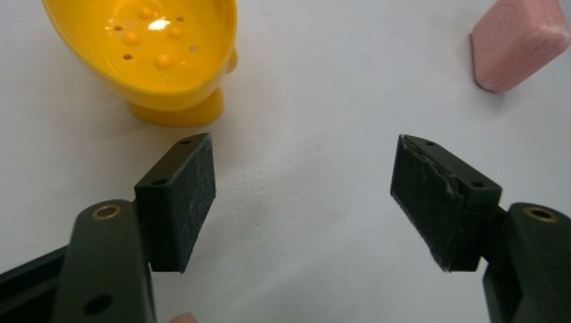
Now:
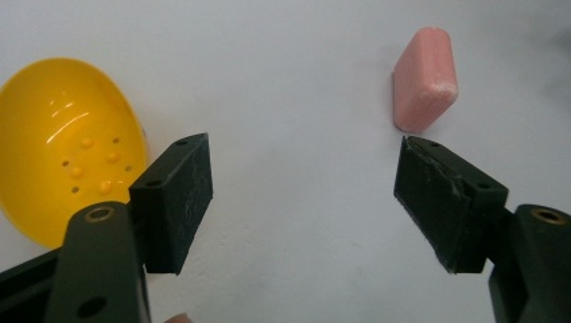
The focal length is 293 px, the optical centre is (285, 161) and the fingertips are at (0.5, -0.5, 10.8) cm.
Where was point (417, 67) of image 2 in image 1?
[520, 11]
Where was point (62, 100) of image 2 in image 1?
out of view
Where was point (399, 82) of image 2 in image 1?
[484, 36]
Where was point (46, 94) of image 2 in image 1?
out of view
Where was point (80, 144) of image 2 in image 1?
[137, 13]
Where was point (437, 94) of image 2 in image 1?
[549, 37]
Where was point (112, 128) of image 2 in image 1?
[176, 6]
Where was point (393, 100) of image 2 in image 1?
[473, 58]
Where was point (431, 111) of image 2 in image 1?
[532, 60]
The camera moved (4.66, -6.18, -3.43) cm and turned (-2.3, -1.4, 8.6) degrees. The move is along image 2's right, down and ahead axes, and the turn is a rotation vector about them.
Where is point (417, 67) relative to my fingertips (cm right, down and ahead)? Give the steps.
Same point in image 1: (520, 11)
Lens distortion: small
With the camera's turn undone = (520, 11) rotated by (2.3, 1.4, -8.6) degrees = (511, -43)
Parallax in y = -43 - 67 = -110 px
Pixels from centre = -43 - 161 = -204 px
Depth = (focal length × move down - pixels from centre × move ahead) / parallax = (293 × (-6.18) - (-204) × (-3.43)) / (-110) = (-1810.74 - 699.72) / (-110) = -2510.46 / (-110) = 22.8 cm
Right of the camera = (x - centre x) × depth / focal length = (417 - 285) × 22.8 / 293 = 10.3 cm
Down from the camera = (y - centre y) × depth / focal length = (67 - 161) × 22.8 / 293 = -7.3 cm
Offset = (right, down, depth) - fingertips = (10.3, -7.3, 22.8) - (0.5, -0.5, 10.8) = (9.8, -6.8, 12.0) cm
Is that point where the fingertips would close? no
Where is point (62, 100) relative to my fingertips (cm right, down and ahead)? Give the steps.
Same point in image 1: out of view, so can't triangulate
Estimated depth ≈ 18.6 cm
Right of the camera ≈ -14.3 cm
Down from the camera ≈ -4.0 cm
Offset = (right, down, depth) - fingertips = (-14.3, -4.0, 18.6) - (0.5, -0.5, 10.8) = (-14.8, -3.5, 7.8) cm
Is that point where the fingertips would close? no
